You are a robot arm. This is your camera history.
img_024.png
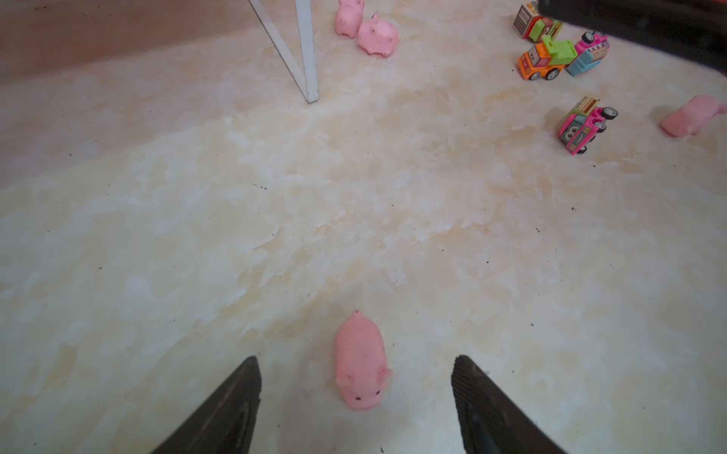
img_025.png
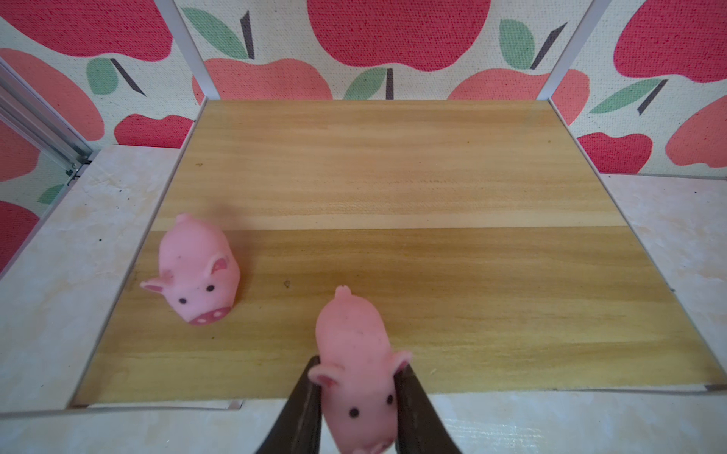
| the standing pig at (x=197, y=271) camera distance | 11 cm |
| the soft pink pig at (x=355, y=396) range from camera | 8 cm |
